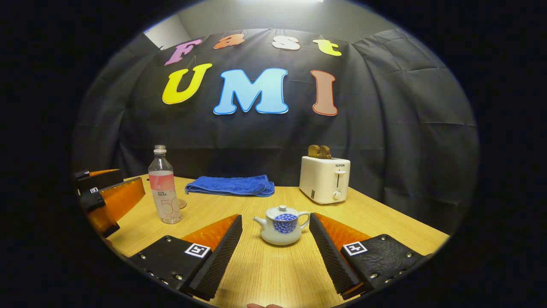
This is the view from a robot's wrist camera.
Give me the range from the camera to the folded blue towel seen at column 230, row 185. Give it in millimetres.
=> Roughly 511mm
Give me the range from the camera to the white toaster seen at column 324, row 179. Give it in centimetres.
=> Roughly 40.1cm
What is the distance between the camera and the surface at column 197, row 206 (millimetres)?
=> Roughly 348mm
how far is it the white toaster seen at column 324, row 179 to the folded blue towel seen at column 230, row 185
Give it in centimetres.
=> Roughly 34.9cm
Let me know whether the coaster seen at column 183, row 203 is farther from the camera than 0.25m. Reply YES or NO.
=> YES
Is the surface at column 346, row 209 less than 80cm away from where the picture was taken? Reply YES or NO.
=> YES
